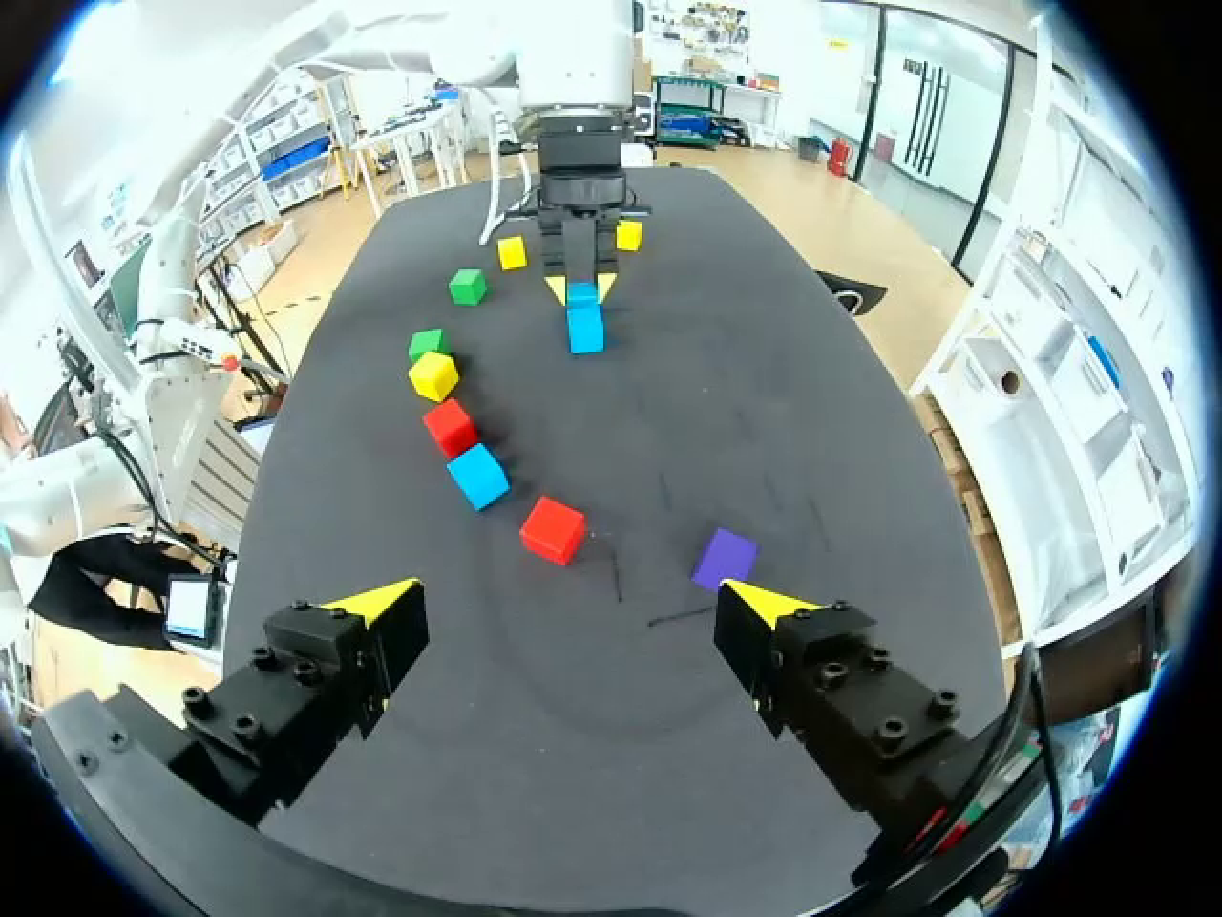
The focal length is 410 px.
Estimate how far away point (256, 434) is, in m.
0.839
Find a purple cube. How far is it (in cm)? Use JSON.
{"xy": [728, 558], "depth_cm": 22.9}
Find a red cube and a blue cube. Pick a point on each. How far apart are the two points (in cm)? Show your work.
Red cube: pixel (554, 530), depth ≈ 24.6 cm
Blue cube: pixel (478, 472), depth ≈ 27.1 cm
Offset in the image plane ≈ 6.4 cm
Depth offset = 27.1 - 24.6 = 2.5 cm
Distance = √(offset in the image plane² + depth offset²) = √(6.4² + 2.5²) = 6.9 cm
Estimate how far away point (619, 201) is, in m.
0.277
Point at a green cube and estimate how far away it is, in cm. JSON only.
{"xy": [468, 285], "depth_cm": 40.4}
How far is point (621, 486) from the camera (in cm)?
29.4
